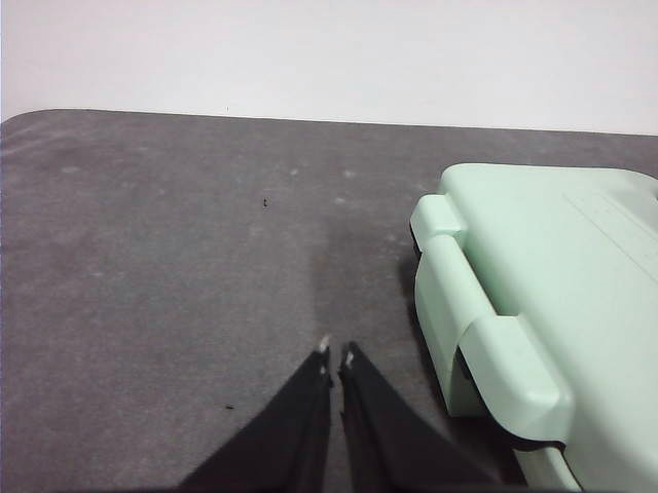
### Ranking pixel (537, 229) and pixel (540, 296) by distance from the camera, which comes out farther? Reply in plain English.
The farther one is pixel (537, 229).

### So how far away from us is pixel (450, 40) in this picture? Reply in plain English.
650 mm, roughly.

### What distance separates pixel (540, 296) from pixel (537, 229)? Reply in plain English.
I'd say 63 mm.

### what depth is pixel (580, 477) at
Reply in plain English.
Approximately 167 mm.

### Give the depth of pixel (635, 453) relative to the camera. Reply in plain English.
About 148 mm from the camera.

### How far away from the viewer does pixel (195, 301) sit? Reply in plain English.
Somewhere near 320 mm.

